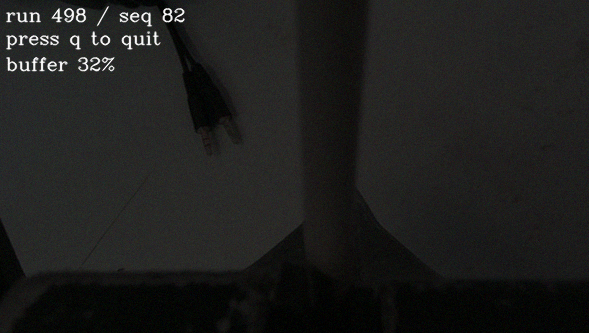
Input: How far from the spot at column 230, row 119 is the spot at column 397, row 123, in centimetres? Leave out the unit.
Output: 8.0
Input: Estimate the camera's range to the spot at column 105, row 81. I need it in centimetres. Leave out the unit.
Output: 24.9
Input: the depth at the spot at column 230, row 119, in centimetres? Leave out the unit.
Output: 22.3
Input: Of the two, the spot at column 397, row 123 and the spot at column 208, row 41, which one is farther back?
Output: spot at column 208, row 41
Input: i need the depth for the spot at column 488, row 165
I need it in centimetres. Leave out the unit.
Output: 18.8
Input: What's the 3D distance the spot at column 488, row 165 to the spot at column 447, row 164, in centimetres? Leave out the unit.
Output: 1.7
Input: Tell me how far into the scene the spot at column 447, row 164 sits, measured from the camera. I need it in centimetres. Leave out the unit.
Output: 19.2
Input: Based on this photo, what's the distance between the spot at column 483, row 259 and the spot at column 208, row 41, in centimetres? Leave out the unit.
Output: 17.2
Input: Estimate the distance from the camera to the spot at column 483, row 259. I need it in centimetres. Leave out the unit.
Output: 17.7
